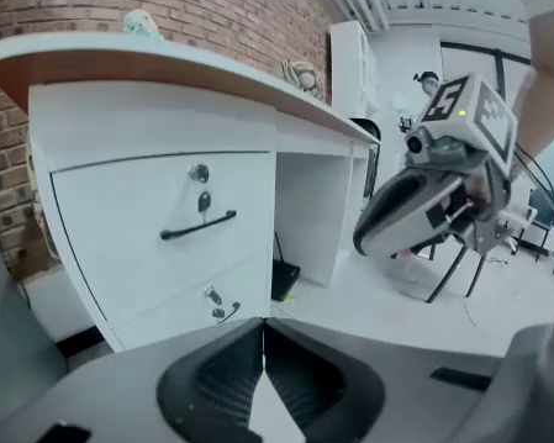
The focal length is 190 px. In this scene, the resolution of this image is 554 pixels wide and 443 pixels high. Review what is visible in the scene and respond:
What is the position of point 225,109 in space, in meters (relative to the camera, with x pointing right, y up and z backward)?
(-0.064, 0.146, -0.216)

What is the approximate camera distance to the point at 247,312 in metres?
0.37

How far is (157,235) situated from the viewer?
18.5cm

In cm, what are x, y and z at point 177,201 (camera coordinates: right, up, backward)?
(-11.4, 2.4, -19.7)

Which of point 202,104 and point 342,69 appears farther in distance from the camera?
point 342,69

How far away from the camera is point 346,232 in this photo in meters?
1.12

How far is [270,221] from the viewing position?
1.188ft

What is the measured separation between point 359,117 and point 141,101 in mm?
1777

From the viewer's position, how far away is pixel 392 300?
864 millimetres

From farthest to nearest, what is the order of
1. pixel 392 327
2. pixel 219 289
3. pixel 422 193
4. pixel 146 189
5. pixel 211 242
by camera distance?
pixel 392 327, pixel 219 289, pixel 211 242, pixel 146 189, pixel 422 193

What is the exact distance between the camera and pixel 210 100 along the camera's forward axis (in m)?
0.20

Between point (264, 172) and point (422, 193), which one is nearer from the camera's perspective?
point (422, 193)

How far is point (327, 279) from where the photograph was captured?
0.92 m

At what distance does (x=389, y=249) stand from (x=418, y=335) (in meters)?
0.90

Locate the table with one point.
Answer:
[168, 59]

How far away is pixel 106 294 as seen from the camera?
0.14 m

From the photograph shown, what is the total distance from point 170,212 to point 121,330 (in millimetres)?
159

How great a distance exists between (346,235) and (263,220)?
2.966 ft
